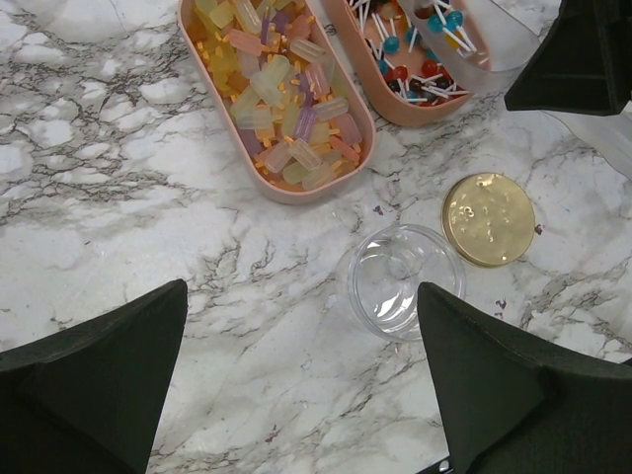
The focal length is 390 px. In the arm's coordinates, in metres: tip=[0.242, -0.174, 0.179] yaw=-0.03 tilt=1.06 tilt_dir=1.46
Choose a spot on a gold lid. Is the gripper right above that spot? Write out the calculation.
Gold lid: at (488, 219)
Where the gripper would land: (281, 301)
Gap right in the picture ≈ 0.178 m
Gap up in the picture ≈ 0.070 m
Picture right, in the arm's axes = (cos(yaw), sin(yaw)) = (cos(-0.03), sin(-0.03)) = (1.000, -0.030)
Picture up, in the arm's axes = (-sin(yaw), cos(yaw)) = (0.030, 1.000)
Move = gap right * picture right + gap up * picture up = 0.178 * (1.000, -0.030) + 0.070 * (0.030, 1.000) = (0.180, 0.065) m
New position = tip + move = (0.242, -0.174) + (0.180, 0.065) = (0.422, -0.109) m
Length of the move = sqrt(0.180^2 + 0.065^2) = 0.191 m
Lined up (within 0.02 m)? 0.191 >= 0.02, so no
